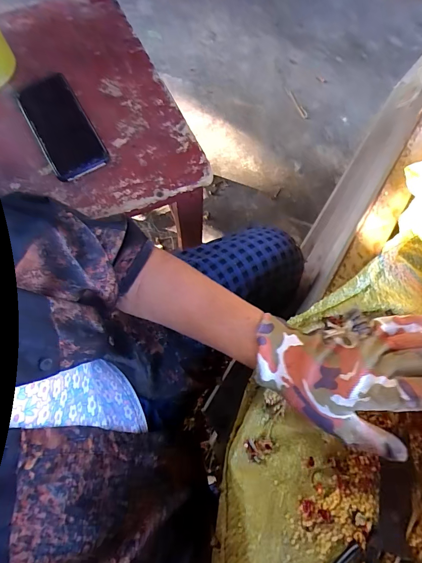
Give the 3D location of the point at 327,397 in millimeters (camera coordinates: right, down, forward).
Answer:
(84, 84, 253)

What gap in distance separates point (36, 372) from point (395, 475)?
32.5cm

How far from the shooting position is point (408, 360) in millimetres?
241

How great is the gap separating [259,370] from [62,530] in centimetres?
17.6

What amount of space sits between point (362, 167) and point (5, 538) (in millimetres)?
836

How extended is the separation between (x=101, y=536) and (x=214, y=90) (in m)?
1.314

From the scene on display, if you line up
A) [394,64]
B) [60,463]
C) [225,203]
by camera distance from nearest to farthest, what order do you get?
[60,463]
[225,203]
[394,64]

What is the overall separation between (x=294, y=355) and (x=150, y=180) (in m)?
0.331

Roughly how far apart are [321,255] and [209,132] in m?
0.701

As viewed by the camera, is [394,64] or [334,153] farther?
[394,64]

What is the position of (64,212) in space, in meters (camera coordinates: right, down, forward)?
(-0.127, -0.060, 0.304)

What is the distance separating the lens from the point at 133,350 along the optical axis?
0.415 m

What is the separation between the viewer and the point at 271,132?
3.812 feet

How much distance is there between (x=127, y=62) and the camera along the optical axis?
1.803 feet

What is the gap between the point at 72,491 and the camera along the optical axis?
0.258m

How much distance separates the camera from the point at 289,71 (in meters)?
1.291

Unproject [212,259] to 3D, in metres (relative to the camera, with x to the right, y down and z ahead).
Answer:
(0.002, -0.029, 0.459)

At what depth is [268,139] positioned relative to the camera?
1174 mm

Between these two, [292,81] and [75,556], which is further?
[292,81]

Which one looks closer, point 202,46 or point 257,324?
point 257,324

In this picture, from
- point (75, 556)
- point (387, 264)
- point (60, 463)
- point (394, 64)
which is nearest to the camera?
point (75, 556)

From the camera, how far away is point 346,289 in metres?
0.359

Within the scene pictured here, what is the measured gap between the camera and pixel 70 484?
10.26 inches
